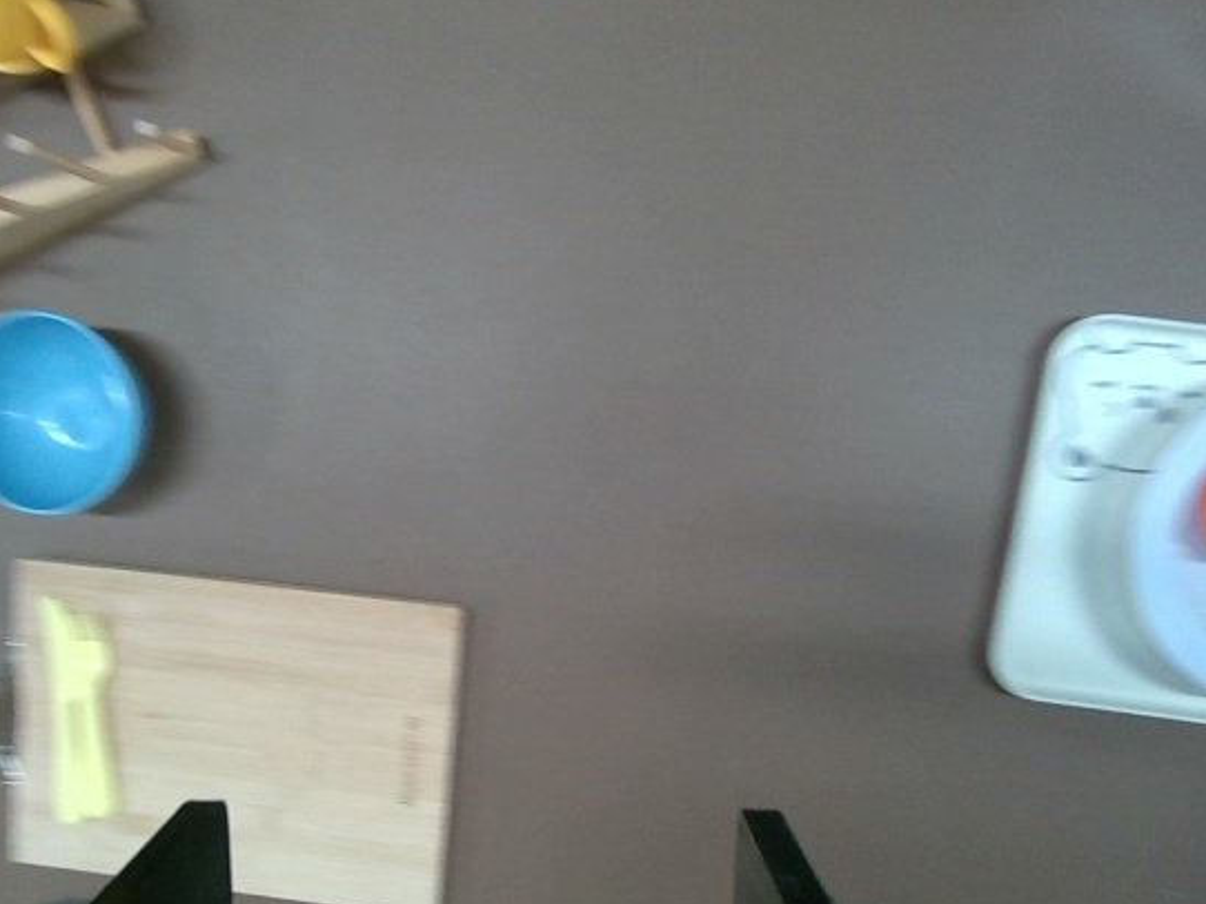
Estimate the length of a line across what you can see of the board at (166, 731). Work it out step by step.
True size ≈ 33.9 cm
Edges: (11, 714), (454, 763)
Apparent size = √((454 − 11)² + (763 − 714)²) = 446 px
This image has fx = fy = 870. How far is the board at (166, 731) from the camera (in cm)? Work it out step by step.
Distance from the camera = focal length × true size / apparent size = 870 × 33.9 / 446 = 66.1 cm
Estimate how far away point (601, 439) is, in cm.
60.6
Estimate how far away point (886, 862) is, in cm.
63.2
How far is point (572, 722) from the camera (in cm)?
63.3
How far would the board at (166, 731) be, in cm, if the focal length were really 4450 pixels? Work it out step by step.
Distance from the camera = focal length × true size / apparent size = 4450 × 33.9 / 446 = 338.2 cm
